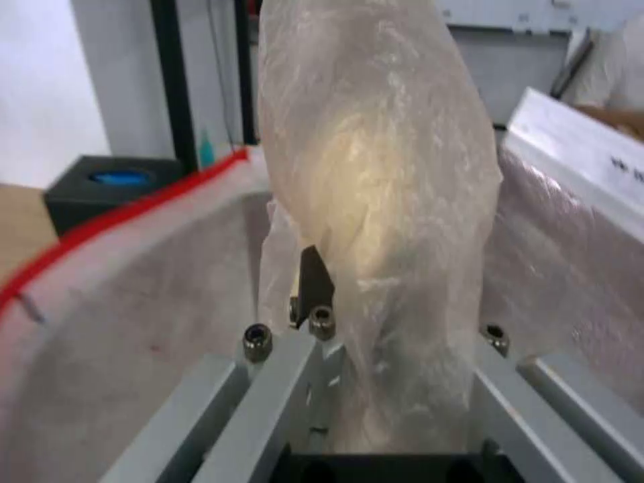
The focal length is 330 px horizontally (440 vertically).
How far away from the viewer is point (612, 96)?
141.6cm

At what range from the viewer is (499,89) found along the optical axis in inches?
104.90

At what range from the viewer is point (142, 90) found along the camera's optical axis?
750mm

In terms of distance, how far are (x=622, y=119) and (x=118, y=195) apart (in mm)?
1779

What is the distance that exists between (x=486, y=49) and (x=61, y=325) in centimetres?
299.7

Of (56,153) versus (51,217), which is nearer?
(51,217)

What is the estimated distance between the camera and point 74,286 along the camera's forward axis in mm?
175

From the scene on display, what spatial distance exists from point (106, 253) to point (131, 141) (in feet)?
2.154

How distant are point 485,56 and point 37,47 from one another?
2.796 m

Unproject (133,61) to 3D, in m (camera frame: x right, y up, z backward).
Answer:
(-0.416, 0.300, -0.711)

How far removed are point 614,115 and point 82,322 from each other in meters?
1.844

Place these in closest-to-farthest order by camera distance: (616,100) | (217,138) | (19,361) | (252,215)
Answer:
(19,361), (252,215), (217,138), (616,100)

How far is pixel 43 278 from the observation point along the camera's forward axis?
16.6 centimetres

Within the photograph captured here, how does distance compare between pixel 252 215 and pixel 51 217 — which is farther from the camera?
pixel 51 217

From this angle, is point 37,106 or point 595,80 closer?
point 37,106

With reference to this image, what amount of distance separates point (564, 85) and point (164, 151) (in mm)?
1902

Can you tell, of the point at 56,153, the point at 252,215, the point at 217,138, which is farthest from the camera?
the point at 217,138

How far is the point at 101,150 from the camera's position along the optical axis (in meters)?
0.685

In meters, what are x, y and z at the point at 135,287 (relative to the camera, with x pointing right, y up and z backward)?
(-0.115, -0.020, -0.199)

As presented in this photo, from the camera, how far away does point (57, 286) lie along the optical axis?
17.0cm

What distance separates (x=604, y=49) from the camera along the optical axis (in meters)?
1.453

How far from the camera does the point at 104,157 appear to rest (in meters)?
0.652

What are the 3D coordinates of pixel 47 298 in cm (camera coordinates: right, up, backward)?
(-14.1, -2.1, -16.6)
